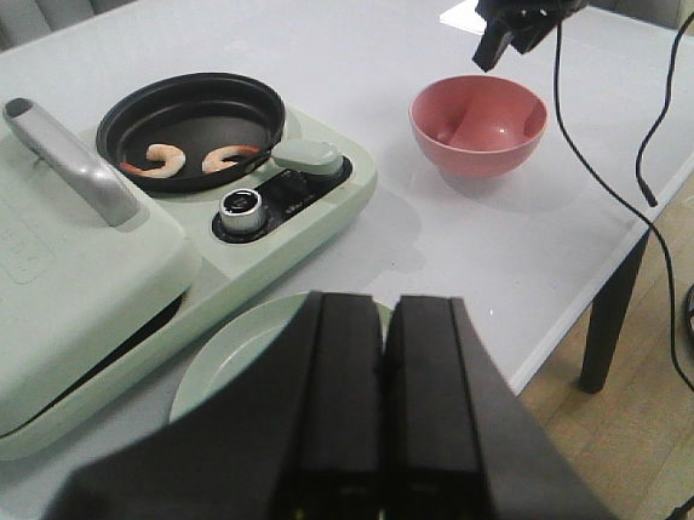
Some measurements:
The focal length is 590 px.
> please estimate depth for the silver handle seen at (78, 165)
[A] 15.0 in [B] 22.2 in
[A] 15.0 in
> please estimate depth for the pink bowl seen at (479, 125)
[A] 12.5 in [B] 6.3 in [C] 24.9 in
[C] 24.9 in
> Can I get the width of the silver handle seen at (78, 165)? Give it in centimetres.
2.4 cm
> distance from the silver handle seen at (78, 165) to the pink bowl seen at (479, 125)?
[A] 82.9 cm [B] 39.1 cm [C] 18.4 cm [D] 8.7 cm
[B] 39.1 cm
